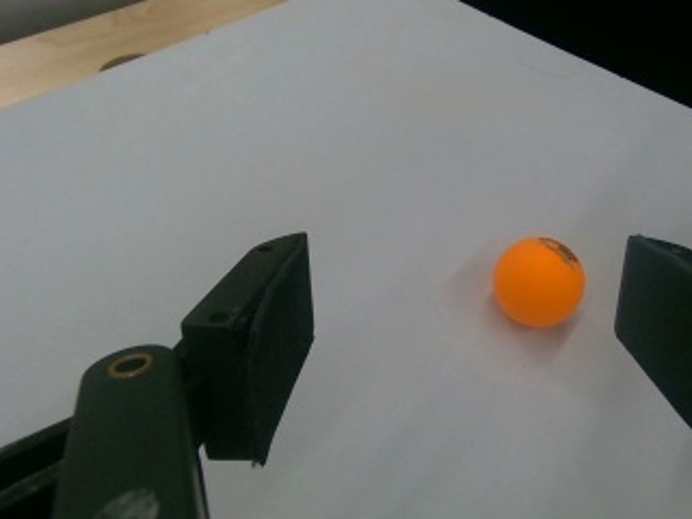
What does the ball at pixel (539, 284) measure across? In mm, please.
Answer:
38 millimeters
